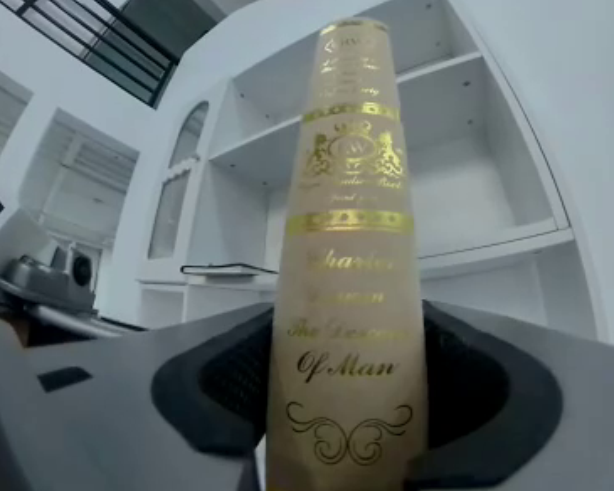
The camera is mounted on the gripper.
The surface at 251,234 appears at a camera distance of 75.6 centimetres.
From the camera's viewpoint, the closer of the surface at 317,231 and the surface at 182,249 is the surface at 317,231.
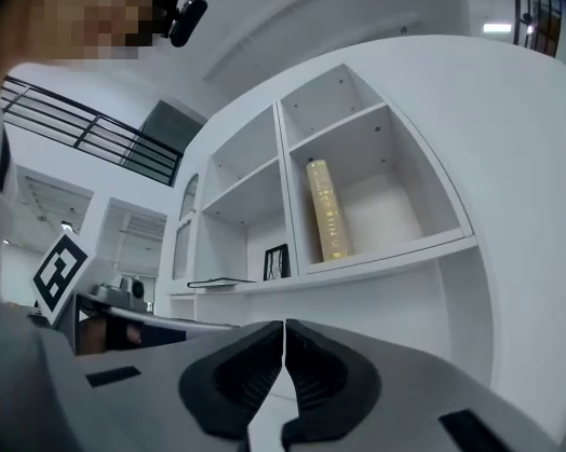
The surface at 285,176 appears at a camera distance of 38.3 centimetres.
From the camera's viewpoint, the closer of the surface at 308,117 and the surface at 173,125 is the surface at 308,117.
